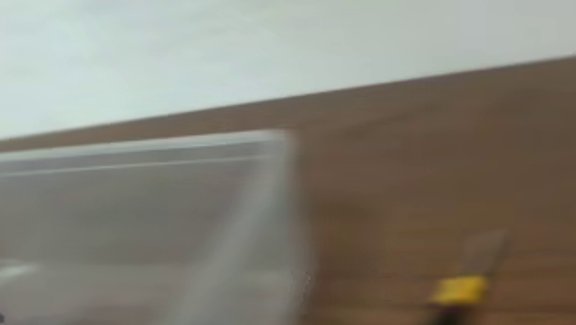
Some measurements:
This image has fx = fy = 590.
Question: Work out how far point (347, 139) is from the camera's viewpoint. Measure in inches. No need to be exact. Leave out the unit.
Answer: 21

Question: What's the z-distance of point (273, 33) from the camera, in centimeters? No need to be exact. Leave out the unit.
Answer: 60

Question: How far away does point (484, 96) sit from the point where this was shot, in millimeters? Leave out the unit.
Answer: 542

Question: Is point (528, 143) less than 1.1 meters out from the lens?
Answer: yes

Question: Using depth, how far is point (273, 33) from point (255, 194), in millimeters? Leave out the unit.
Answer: 331

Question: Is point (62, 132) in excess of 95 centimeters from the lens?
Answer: no

